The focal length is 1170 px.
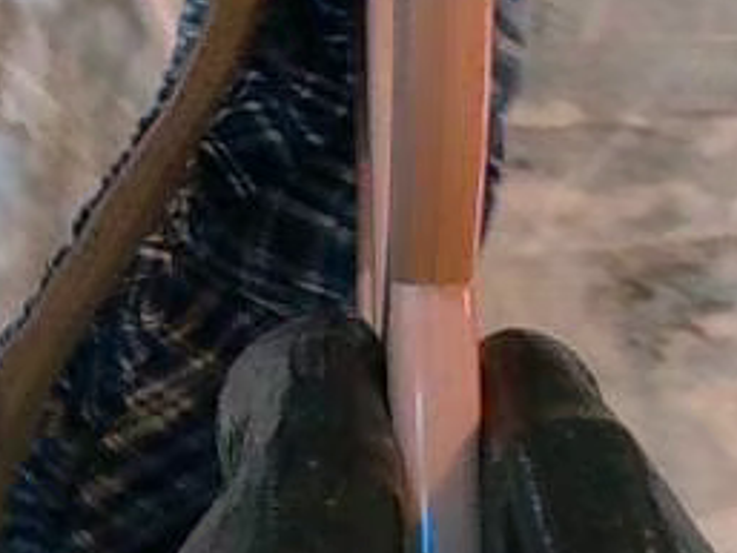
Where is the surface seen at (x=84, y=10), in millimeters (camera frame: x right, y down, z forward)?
(-289, -269, 1197)

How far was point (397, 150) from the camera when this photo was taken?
0.278 feet

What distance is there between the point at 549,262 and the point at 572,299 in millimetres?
47

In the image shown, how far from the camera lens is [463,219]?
0.279ft

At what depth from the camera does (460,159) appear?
0.084 metres

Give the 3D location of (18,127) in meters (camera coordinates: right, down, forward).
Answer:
(-0.324, -0.137, 1.080)

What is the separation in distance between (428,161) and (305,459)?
25 mm

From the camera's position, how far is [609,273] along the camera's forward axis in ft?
3.973

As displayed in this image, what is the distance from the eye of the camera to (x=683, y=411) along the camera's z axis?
1.131 metres

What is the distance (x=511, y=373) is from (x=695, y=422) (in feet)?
3.592

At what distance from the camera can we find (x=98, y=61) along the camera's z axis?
116.2 centimetres

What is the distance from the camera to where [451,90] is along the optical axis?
8.3 centimetres

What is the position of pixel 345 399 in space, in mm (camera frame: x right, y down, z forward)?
(-2, 8, 78)

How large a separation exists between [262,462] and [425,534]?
1.1 cm

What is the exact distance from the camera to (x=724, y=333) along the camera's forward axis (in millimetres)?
1214

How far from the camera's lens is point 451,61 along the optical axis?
3.28 inches

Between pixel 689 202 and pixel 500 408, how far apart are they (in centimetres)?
128.9
